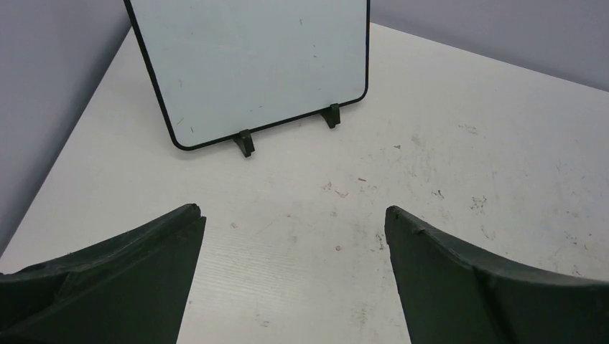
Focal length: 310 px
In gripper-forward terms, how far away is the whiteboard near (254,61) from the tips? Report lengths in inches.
10.5 in.
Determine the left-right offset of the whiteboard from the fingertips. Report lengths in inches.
Left by 2.3 in.
